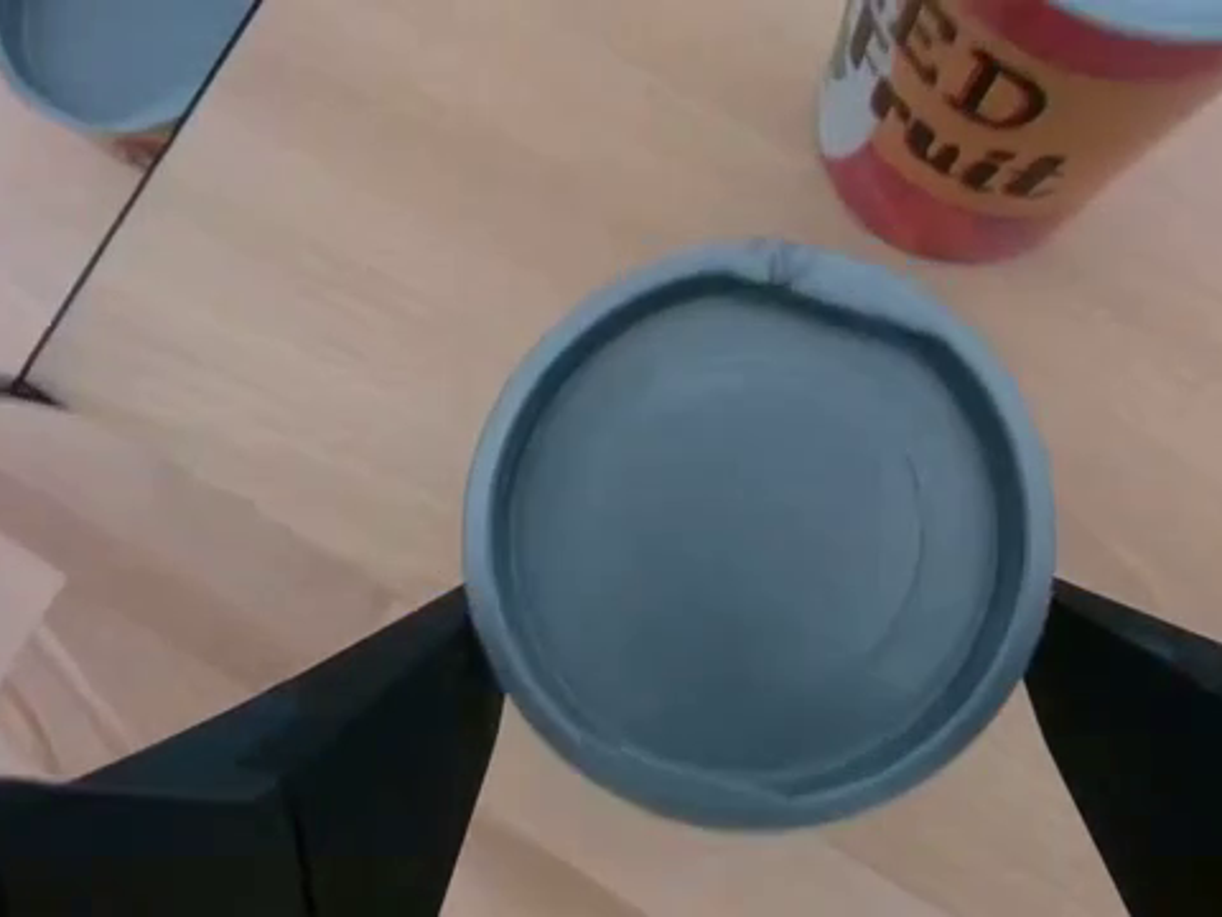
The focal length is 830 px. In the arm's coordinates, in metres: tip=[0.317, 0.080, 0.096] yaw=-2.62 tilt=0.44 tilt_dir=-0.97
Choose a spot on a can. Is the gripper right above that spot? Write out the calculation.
Can: pixel (757, 531)
Going straight down, the gripper lands at: (776, 604)
Offset right in the picture: about -0.003 m
Offset up in the picture: about 0.010 m
Picture right, in the arm's axes = (cos(yaw), sin(yaw)) = (cos(-2.62), sin(-2.62)) = (-0.867, -0.498)
Picture up, in the arm's axes = (-sin(yaw), cos(yaw)) = (0.498, -0.867)
Move = offset right * picture right + offset up * picture up = -0.003 * (-0.867, -0.498) + 0.010 * (0.498, -0.867) = (0.008, -0.007) m
New position = tip + move = (0.317, 0.080) + (0.008, -0.007) = (0.325, 0.073) m
Length of the move = sqrt(0.008^2 + (-0.007)^2) = 0.011 m
Lined up (within 0.02 m)? 0.011 < 0.02, so yes
